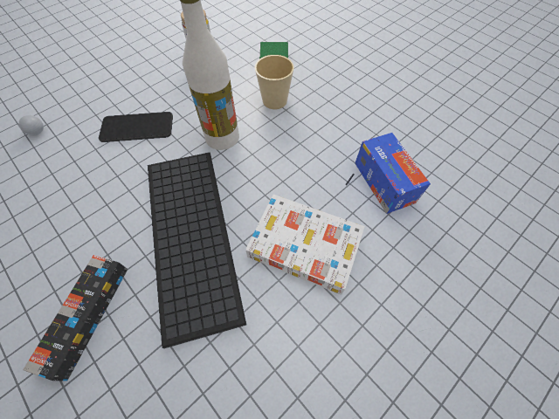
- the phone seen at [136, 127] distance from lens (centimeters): 68.9
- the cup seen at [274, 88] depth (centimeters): 66.4
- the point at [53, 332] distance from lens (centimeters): 45.1
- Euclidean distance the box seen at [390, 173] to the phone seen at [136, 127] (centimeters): 55.2
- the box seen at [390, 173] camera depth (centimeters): 55.1
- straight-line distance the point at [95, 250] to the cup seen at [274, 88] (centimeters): 47.7
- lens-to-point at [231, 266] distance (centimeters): 52.3
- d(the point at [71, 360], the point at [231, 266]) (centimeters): 26.5
